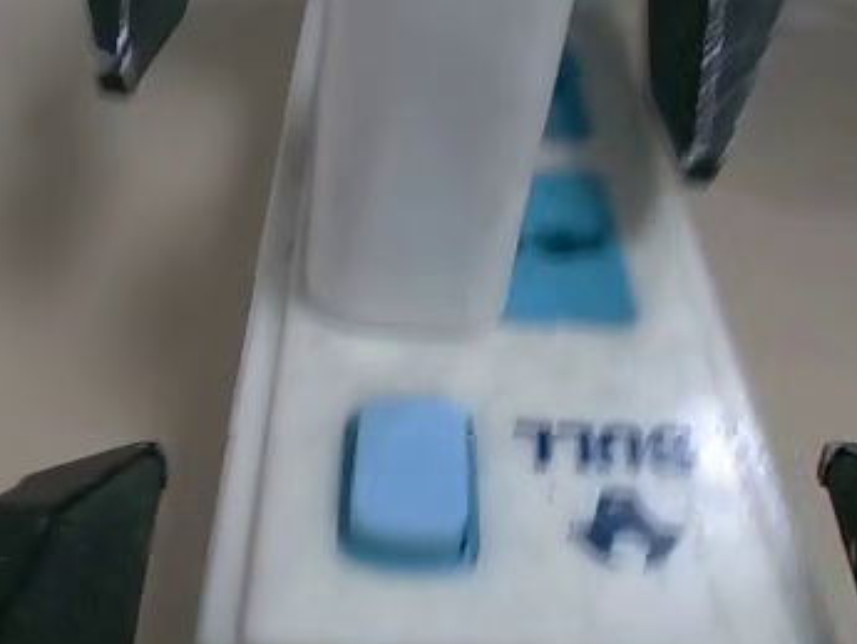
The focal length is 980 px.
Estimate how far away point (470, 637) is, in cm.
8.8
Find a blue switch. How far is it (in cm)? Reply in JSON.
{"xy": [406, 518], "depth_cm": 9.2}
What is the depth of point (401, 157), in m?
0.10
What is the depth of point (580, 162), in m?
0.14
